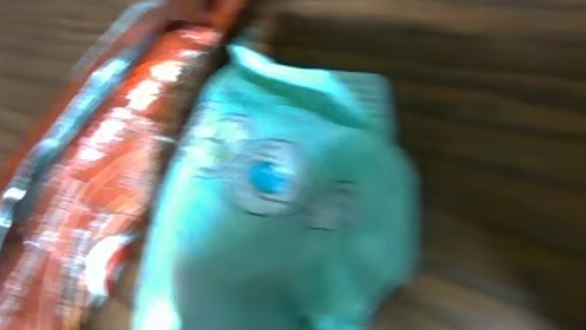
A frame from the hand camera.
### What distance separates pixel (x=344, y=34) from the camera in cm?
The camera depth at pixel (x=344, y=34) is 12.8 cm.

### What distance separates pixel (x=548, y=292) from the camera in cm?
The camera depth at pixel (x=548, y=292) is 9.8 cm.

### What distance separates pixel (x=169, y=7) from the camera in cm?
The camera depth at pixel (x=169, y=7) is 13.1 cm.

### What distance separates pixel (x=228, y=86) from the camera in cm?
The camera depth at pixel (x=228, y=86) is 11.6 cm.

